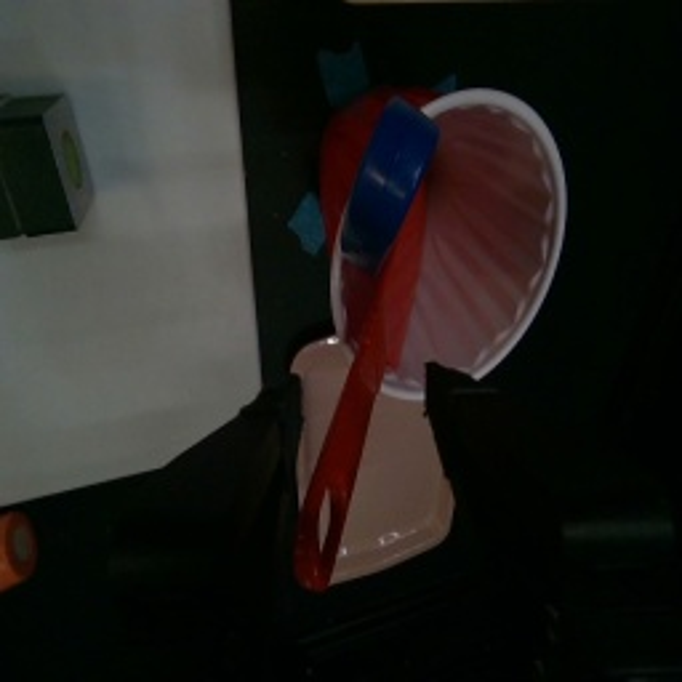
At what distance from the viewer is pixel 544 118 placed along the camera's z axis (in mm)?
282

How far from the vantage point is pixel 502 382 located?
1.250 feet

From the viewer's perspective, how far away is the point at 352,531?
41.1 centimetres

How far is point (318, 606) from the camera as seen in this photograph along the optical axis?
17.59 inches

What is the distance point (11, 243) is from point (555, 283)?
37.8cm

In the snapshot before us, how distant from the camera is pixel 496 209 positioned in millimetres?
209

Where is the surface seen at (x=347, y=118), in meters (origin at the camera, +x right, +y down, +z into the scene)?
(0.002, -0.090, 0.223)

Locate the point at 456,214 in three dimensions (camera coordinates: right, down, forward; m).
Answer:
(0.063, -0.053, 0.233)

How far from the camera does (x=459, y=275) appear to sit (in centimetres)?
23.1

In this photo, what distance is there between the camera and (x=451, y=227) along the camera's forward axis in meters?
0.24

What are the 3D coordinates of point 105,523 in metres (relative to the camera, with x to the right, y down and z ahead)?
(-0.182, 0.104, 0.315)

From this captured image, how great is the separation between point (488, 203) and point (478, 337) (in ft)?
0.17

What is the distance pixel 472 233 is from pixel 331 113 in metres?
0.10

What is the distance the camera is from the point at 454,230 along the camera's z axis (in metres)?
0.23

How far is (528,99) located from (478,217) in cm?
10.0

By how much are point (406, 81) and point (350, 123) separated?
0.173ft

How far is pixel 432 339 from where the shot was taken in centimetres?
22.4
